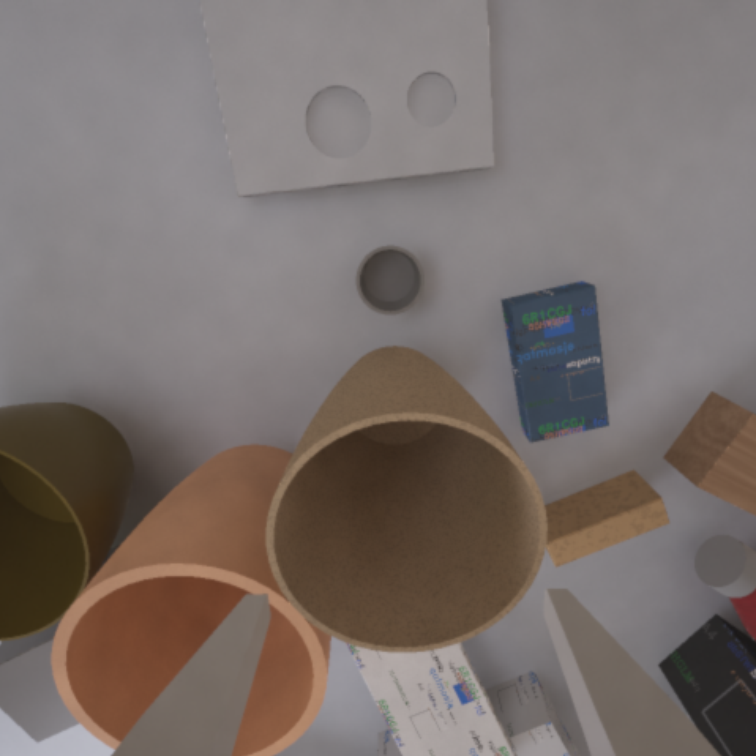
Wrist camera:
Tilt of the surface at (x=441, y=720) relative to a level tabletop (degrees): 16
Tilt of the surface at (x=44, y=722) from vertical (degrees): 90
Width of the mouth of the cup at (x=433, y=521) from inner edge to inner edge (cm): 8.0
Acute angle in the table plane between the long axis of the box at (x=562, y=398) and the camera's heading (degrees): 13
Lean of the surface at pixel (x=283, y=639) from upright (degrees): 4
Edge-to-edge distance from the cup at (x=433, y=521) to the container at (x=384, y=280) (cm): 1.7
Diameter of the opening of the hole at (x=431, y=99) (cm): 2.1
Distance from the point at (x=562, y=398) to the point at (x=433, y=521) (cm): 9.4
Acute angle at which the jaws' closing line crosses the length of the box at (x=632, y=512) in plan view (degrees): 23
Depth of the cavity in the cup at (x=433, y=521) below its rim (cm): 12.3
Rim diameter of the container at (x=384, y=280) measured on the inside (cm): 2.8
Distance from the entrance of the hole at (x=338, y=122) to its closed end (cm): 0.4
